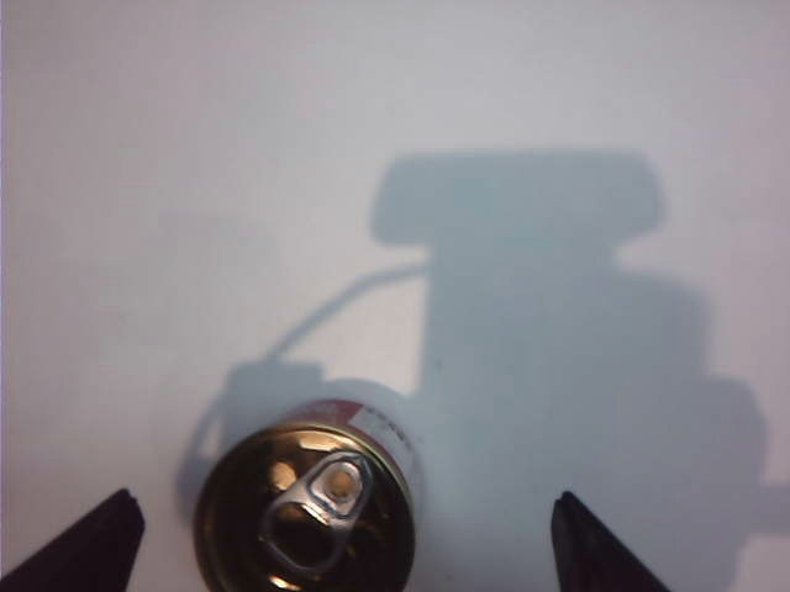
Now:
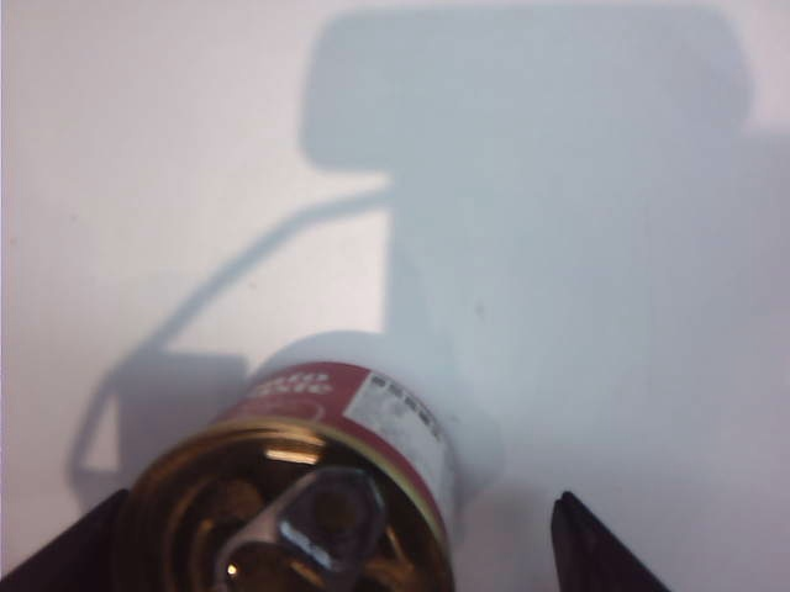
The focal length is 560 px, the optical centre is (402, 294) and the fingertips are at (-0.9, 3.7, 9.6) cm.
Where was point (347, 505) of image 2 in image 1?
[349, 477]
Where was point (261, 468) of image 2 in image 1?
[297, 454]
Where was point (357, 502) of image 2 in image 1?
[356, 475]
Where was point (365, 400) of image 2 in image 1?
[361, 418]
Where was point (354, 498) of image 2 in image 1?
[354, 473]
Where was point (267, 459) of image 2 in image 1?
[301, 448]
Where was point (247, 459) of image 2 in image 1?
[289, 448]
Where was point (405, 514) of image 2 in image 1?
[386, 484]
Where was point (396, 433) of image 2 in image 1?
[382, 438]
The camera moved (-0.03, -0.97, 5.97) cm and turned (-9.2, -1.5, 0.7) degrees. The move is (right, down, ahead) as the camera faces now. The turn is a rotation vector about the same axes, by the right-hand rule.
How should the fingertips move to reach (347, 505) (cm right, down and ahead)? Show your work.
Same point in image 1: (349, 477)
Lens distortion: small
Corrected for the turn = (349, 477) rotated by (9.2, 1.5, -0.7) degrees = (367, 382)
Parallax in y = 382 - 505 = -123 px
Pixels from centre = 382 - 294 = 88 px
Depth = (focal length · move down - pixels from centre · move ahead) / parallax = (560 · (-0.97) - 88 · 5.97) / (-123) = (-543.2 - 525.36) / (-123) = -1068.56 / (-123) = 8.7 cm
Right of the camera = (x - centre x) · depth / focal length = (347 - 402) · 8.7 / 560 = -0.9 cm
Down from the camera = (y - centre y) · depth / focal length = (505 - 294) · 8.7 / 560 = 3.3 cm
Offset = (right, down, depth) - fingertips = (-0.9, 3.3, 8.7) - (-0.9, 3.7, 9.6) = (0.0, -0.4, -0.9) cm
Is that point where the fingertips would close? yes
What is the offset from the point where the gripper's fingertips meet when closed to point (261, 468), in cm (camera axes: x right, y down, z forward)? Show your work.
Same point in image 1: (297, 454)
Lens distortion: small
Corrected for the turn = (297, 454) rotated by (9.2, 1.5, -0.7) degrees = (317, 361)
Parallax in y = 361 - 468 = -107 px
Pixels from centre = 361 - 294 = 67 px
Depth = (focal length · move down - pixels from centre · move ahead) / parallax = (560 · (-0.97) - 67 · 5.97) / (-107) = (-543.2 - 399.99) / (-107) = -943.19 / (-107) = 8.8 cm
Right of the camera = (x - centre x) · depth / focal length = (261 - 402) · 8.8 / 560 = -2.2 cm
Down from the camera = (y - centre y) · depth / focal length = (468 - 294) · 8.8 / 560 = 2.7 cm
Offset = (right, down, depth) - fingertips = (-2.2, 2.7, 8.8) - (-0.9, 3.7, 9.6) = (-1.3, -1.0, -0.8) cm
Is that point where the fingertips would close? maybe
